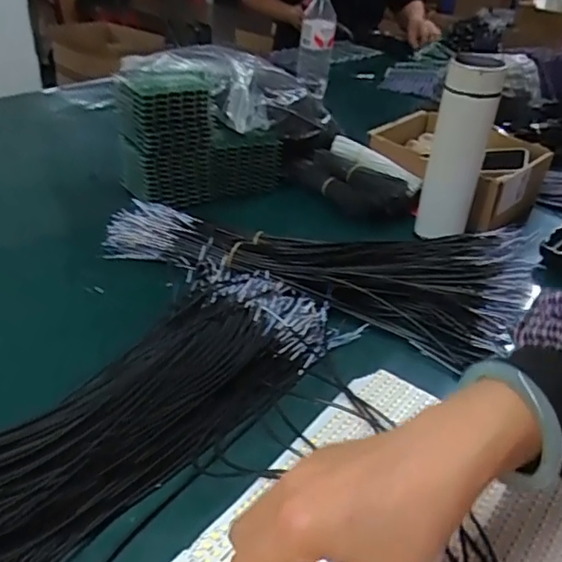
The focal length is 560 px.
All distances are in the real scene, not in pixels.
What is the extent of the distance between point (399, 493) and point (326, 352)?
0.926ft

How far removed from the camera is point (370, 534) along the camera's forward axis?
0.839 ft

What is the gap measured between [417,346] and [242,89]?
1.406 feet

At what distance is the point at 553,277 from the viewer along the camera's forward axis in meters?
0.681

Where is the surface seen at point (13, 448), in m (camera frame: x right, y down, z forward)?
(-0.175, 0.110, 0.368)

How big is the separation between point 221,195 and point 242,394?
417 millimetres

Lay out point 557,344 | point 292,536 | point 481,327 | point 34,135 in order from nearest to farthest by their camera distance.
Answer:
1. point 292,536
2. point 557,344
3. point 481,327
4. point 34,135

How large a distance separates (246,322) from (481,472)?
0.308 metres

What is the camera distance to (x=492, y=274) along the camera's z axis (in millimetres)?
569

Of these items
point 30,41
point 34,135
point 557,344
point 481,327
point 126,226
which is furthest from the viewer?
point 30,41

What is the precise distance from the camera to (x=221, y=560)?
33.1 centimetres

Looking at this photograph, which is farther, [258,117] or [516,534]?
[258,117]

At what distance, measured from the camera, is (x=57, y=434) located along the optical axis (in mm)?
382

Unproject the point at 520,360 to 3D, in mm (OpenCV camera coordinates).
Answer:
(137, 45, 321)

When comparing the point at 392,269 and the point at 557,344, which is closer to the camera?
the point at 557,344

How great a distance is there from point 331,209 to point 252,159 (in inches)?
5.43

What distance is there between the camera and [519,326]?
364 millimetres

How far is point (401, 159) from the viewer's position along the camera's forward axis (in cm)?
82.9

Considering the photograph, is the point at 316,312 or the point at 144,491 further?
the point at 316,312

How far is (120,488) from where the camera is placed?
394 mm

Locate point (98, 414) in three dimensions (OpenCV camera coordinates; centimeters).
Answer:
(-13.1, 9.5, 40.1)

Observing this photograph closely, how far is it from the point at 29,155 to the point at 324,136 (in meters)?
0.707

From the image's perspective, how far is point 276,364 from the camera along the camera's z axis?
0.509 meters
